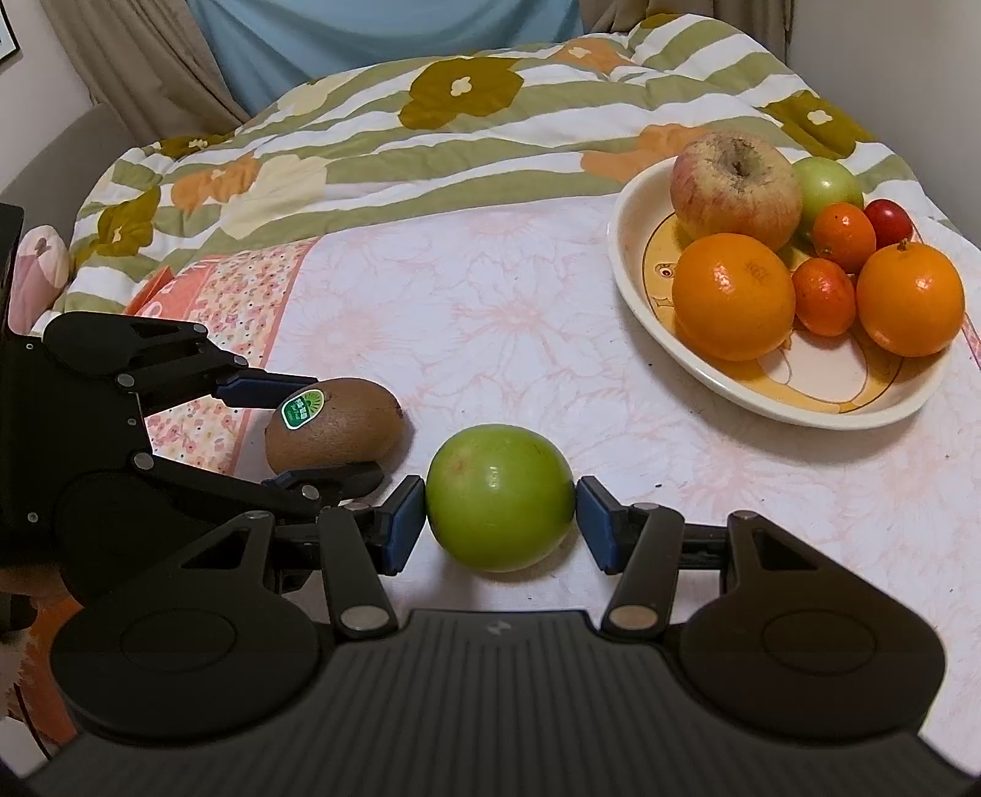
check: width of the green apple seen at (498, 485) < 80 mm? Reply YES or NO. YES.
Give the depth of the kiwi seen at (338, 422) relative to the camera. About 182 mm.
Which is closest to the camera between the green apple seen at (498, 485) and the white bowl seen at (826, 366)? The green apple.
